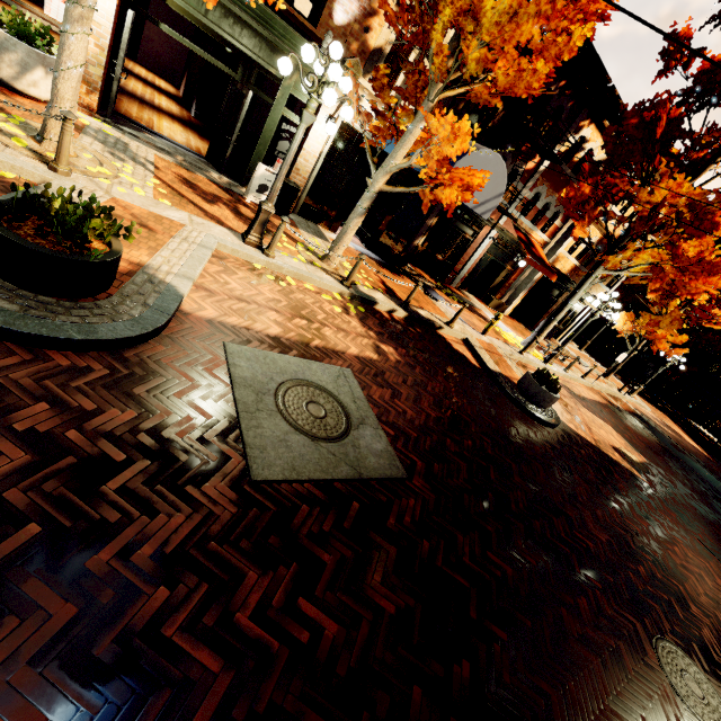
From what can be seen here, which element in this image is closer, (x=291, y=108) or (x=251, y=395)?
(x=251, y=395)

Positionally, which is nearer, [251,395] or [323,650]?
[323,650]

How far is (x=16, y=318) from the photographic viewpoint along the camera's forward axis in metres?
3.07

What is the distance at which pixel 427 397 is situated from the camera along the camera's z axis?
6.68 m

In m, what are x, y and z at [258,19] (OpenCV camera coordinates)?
(-2.30, -7.68, 8.12)

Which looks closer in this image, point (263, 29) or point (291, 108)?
point (263, 29)

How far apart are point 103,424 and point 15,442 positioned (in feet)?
1.74

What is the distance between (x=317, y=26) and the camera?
8.65 m

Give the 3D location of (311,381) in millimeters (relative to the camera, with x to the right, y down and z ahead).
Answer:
(-679, 289, 4996)

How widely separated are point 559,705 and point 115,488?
419cm

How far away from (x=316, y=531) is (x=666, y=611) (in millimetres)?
5892

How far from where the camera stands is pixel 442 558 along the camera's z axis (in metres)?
3.81

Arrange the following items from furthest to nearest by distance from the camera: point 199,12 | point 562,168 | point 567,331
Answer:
1. point 567,331
2. point 562,168
3. point 199,12

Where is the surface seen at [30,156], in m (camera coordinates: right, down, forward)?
(-4.86, -3.02, 5.32)

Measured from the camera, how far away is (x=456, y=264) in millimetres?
17125

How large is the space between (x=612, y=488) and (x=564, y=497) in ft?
8.92

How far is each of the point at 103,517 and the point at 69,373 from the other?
55.5 inches

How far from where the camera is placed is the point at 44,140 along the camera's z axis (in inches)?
224

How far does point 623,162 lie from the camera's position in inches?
486

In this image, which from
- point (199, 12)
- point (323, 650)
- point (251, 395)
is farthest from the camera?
point (199, 12)

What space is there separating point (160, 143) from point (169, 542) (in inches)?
405

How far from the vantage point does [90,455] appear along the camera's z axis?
8.86 feet

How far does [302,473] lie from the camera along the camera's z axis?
364 cm
